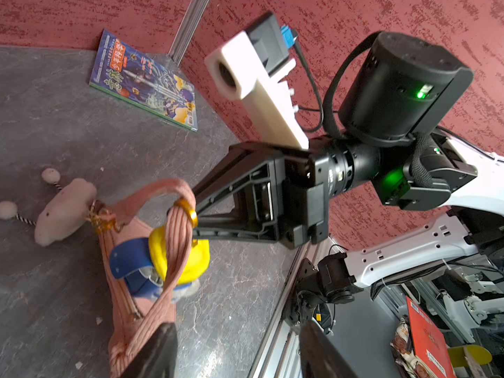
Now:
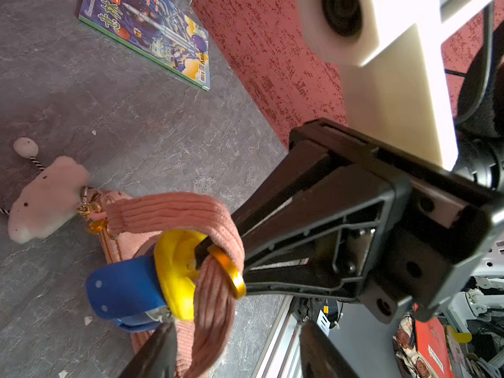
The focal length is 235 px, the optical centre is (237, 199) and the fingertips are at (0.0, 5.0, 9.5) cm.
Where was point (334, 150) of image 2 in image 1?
[247, 149]
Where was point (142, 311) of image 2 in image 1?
[138, 267]
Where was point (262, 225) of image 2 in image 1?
[207, 189]
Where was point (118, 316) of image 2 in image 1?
[125, 273]
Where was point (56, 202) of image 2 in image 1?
[70, 211]
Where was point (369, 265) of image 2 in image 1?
[275, 210]
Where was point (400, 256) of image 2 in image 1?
[290, 200]
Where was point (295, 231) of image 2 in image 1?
[224, 187]
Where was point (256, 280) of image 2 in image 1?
[208, 226]
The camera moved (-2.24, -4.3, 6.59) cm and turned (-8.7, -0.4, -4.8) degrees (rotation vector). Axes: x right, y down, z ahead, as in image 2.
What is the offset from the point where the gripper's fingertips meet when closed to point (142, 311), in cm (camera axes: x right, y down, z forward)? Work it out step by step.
Same point in image 1: (138, 267)
Lens distortion: small
Corrected for the turn = (138, 267) rotated by (8.7, 0.4, 4.8) degrees = (139, 222)
Disparity in y = 222 - 311 = -89 px
Pixels from centre = 222 - 199 = 23 px
Depth = (focal length × move down - pixels from centre × move ahead) / disparity = (235 × (-4.3) - 23 × 6.59) / (-89) = (-1010.5 - 151.57) / (-89) = -1162.07 / (-89) = 13.1 cm
Right of the camera ≈ -5.2 cm
Down from the camera ≈ 5.8 cm
From the fingertips = (right, down, depth) - fingertips = (-5.2, 5.8, 13.1) - (0.0, 5.0, 9.5) = (-5.2, 0.8, 3.6) cm
Is that point where the fingertips would close? no
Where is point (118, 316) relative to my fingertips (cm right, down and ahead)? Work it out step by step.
Same point in image 1: (125, 273)
Lens distortion: small
Corrected for the turn = (125, 273) rotated by (8.7, 0.4, 4.8) degrees = (126, 226)
Disparity in y = 226 - 316 = -90 px
Pixels from centre = 226 - 199 = 27 px
Depth = (focal length × move down - pixels from centre × move ahead) / disparity = (235 × (-4.3) - 27 × 6.59) / (-90) = (-1010.5 - 177.93) / (-90) = -1188.43 / (-90) = 13.2 cm
Right of the camera ≈ -6.7 cm
Down from the camera ≈ 6.1 cm
From the fingertips = (right, down, depth) - fingertips = (-6.7, 6.1, 13.2) - (0.0, 5.0, 9.5) = (-6.7, 1.1, 3.7) cm
Is that point where the fingertips would close? no
